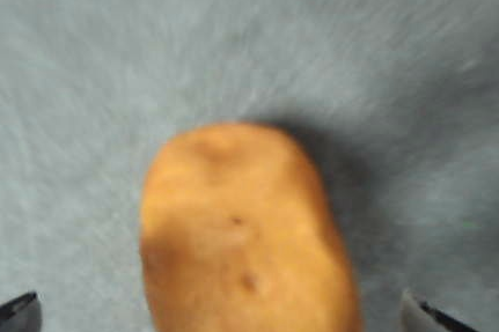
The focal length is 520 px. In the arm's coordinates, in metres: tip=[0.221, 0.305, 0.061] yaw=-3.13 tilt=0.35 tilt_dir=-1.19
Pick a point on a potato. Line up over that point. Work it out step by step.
Potato: at (251, 295)
Spot straight below the gripper: (231, 306)
Error right in the picture ≈ 0.005 m
Error up in the picture ≈ 0.003 m
Picture right, in the arm's axes = (cos(yaw), sin(yaw)) = (cos(-3.13), sin(-3.13)) = (-1.000, -0.012)
Picture up, in the arm's axes = (-sin(yaw), cos(yaw)) = (0.012, -1.000)
Move = error right · picture right + error up · picture up = 0.005 · (-1.000, -0.012) + 0.003 · (0.012, -1.000) = (-0.005, -0.003) m
New position = tip + move = (0.221, 0.305) + (-0.005, -0.003) = (0.216, 0.302) m
Length of the move = √((-0.005)² + (-0.003)²) = 0.006 m
Lined up before the move (within 0.02 m)? 0.006 < 0.02, so yes
